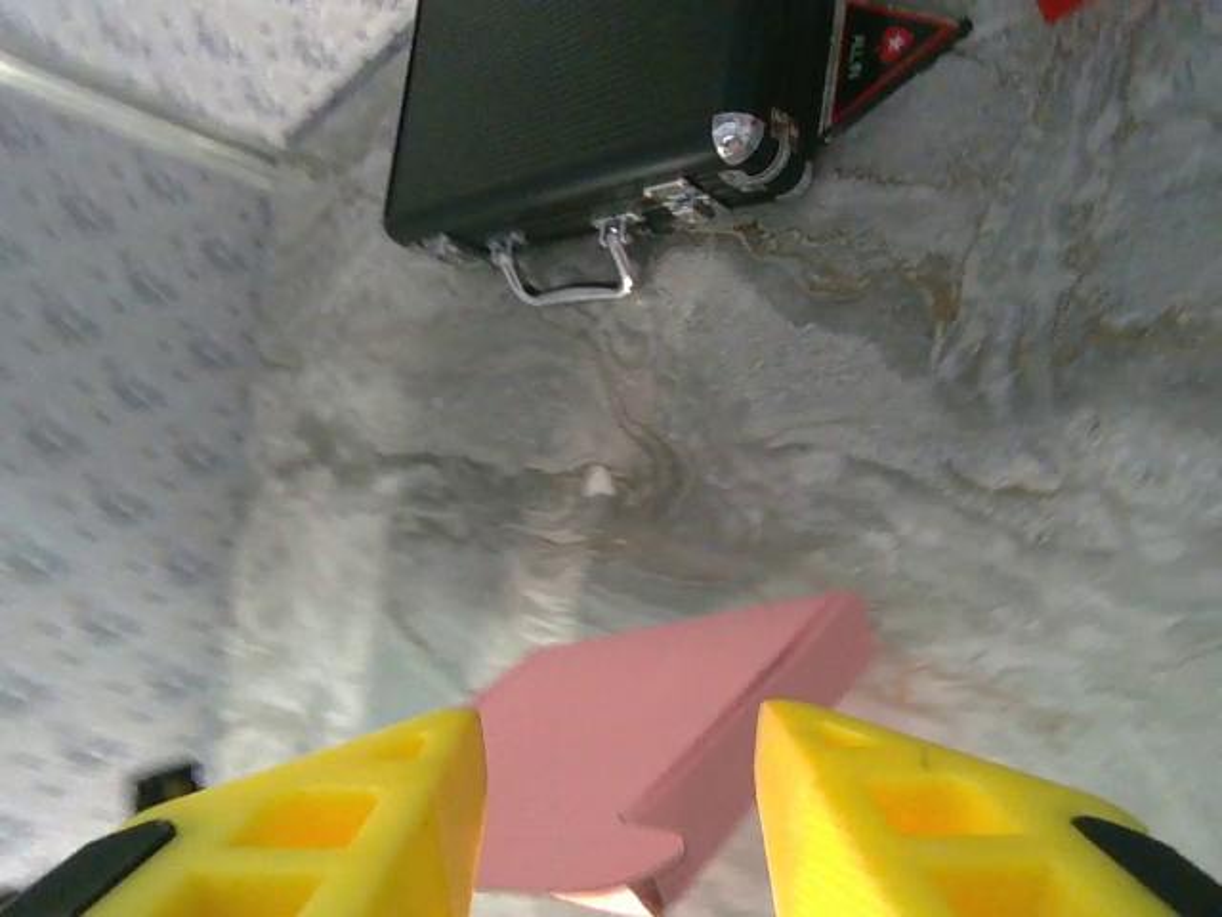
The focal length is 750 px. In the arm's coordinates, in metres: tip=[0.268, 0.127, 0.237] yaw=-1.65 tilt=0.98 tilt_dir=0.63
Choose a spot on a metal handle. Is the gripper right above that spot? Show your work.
Metal handle: pixel (613, 230)
Spot straight below the gripper: (1084, 670)
Gap right in the picture ≈ -0.175 m
Gap up in the picture ≈ 0.222 m
Picture right, in the arm's axes = (cos(yaw), sin(yaw)) = (cos(-1.65), sin(-1.65)) = (-0.079, -0.997)
Picture up, in the arm's axes = (-sin(yaw), cos(yaw)) = (0.997, -0.079)
Move = gap right × picture right + gap up × picture up = -0.175 × (-0.079, -0.997) + 0.222 × (0.997, -0.079) = (0.235, 0.157) m
Target = tip + move = (0.268, 0.127) + (0.235, 0.157) = (0.503, 0.284) m
Distance to move = √(0.235² + 0.157²) = 0.283 m
Lined up (within 0.02 m)? 0.283 ≥ 0.02, so no
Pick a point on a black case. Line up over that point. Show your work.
Black case: pixel (562, 119)
Spot straight below the gripper: (1084, 670)
Gap right in the picture ≈ -0.176 m
Gap up in the picture ≈ 0.271 m
Picture right, in the arm's axes = (cos(yaw), sin(yaw)) = (cos(-1.65), sin(-1.65)) = (-0.079, -0.997)
Picture up, in the arm's axes = (-sin(yaw), cos(yaw)) = (0.997, -0.079)
Move = gap right × picture right + gap up × picture up = -0.176 × (-0.079, -0.997) + 0.271 × (0.997, -0.079) = (0.284, 0.154) m
Target = tip + move = (0.268, 0.127) + (0.284, 0.154) = (0.552, 0.281) m
Distance to move = √(0.284² + 0.154²) = 0.323 m
Lined up to begin with (within 0.02 m)? 0.323 ≥ 0.02, so no
